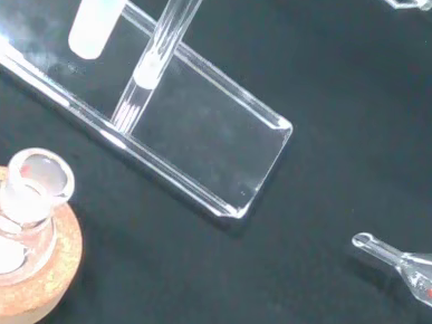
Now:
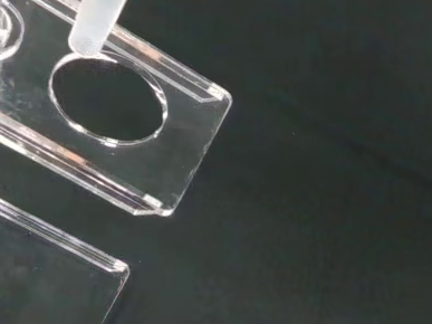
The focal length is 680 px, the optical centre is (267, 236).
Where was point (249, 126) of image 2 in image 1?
[389, 26]
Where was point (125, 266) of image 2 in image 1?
[289, 125]
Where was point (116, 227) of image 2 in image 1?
[279, 91]
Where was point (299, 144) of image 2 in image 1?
[431, 50]
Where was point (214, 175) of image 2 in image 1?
[359, 63]
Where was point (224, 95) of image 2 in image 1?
out of view
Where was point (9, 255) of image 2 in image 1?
[194, 97]
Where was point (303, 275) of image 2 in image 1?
out of view
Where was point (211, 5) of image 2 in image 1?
out of view
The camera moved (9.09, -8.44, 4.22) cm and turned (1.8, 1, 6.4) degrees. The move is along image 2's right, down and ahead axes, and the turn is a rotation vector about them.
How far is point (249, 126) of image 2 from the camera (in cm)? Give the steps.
Same point in image 1: (389, 26)
Lens distortion: small
With the camera's turn undone = (389, 26) rotated by (-1.8, -1, -6.4) degrees = (353, 38)
Shift in x = 353 - 249 = 104 px
Pixels from centre = 353 - 267 = 86 px
Depth = (focal length * move right - pixels from centre * move ahead) / shift = (680 * 9.09 - 86 * 4.22) / 104 = (6181.2 - 362.92) / 104 = 5818.28 / 104 = 55.9 cm
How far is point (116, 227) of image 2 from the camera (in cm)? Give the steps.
Same point in image 1: (279, 91)
Lens distortion: small
With the camera's turn undone = (279, 91) rotated by (-1.8, -1, -6.4) degrees = (252, 113)
Shift in x = 252 - 116 = 136 px
Pixels from centre = 252 - 267 = -15 px
Depth = (focal length * move right - pixels from centre * move ahead) / shift = (680 * 9.09 - (-15) * 4.22) / 136 = (6181.2 - (-63.3)) / 136 = 6244.5 / 136 = 45.9 cm
